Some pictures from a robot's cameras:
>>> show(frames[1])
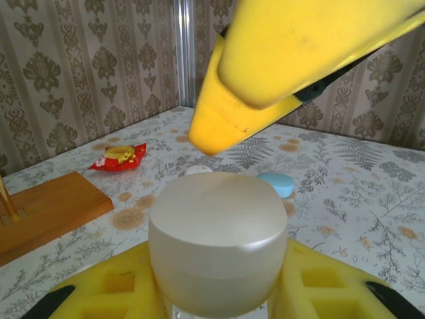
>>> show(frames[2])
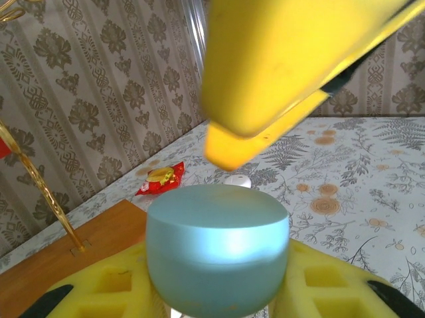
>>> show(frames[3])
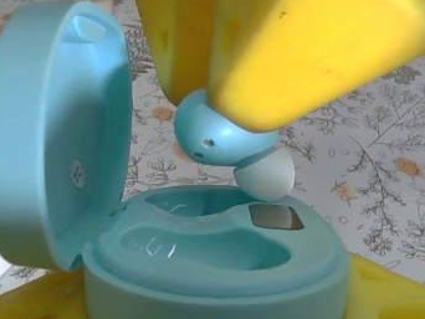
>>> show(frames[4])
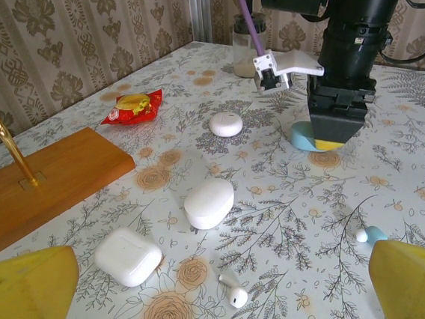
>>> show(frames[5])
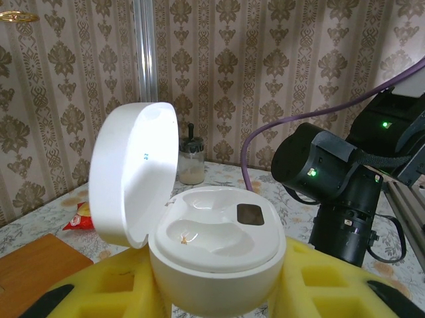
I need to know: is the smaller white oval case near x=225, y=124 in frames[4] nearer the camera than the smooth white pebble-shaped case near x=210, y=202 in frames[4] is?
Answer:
No
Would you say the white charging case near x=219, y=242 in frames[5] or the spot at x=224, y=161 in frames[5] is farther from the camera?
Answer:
The spot at x=224, y=161 in frames[5] is farther.
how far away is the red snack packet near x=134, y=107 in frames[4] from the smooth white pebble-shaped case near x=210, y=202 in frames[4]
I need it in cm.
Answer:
It comes to 24 centimetres.
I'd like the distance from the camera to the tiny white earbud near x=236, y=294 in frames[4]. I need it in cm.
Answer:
24 centimetres, roughly.
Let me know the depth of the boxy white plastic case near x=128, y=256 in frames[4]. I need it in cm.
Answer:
26 centimetres.
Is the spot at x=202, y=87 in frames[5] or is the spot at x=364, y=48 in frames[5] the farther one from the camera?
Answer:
That would be the spot at x=202, y=87 in frames[5].
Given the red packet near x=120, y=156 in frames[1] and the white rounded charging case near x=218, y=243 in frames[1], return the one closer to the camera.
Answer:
The white rounded charging case sits closer.
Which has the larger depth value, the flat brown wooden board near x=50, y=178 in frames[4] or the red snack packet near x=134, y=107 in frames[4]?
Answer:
The red snack packet, it's more distant.
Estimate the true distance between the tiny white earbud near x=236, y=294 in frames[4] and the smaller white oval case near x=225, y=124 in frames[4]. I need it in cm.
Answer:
About 24 centimetres.
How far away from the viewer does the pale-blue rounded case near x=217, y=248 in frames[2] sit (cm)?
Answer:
It's about 5 centimetres away.
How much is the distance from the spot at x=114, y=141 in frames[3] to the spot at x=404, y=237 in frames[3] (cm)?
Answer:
It's about 26 centimetres.
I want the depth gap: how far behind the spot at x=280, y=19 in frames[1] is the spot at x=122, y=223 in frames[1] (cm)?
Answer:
30 centimetres more distance.
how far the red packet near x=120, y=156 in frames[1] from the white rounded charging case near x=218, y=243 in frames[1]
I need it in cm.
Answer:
45 centimetres
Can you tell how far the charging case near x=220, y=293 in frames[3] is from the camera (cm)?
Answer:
Its depth is about 6 centimetres.
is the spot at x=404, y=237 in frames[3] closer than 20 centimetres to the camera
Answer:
No
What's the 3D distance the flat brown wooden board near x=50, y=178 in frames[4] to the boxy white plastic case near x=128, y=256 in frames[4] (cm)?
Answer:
Around 17 centimetres, point to point.
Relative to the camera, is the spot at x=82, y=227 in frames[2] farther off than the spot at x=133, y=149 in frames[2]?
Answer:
No
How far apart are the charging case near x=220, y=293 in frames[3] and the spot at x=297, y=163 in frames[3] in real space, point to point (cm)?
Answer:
32 centimetres or so.
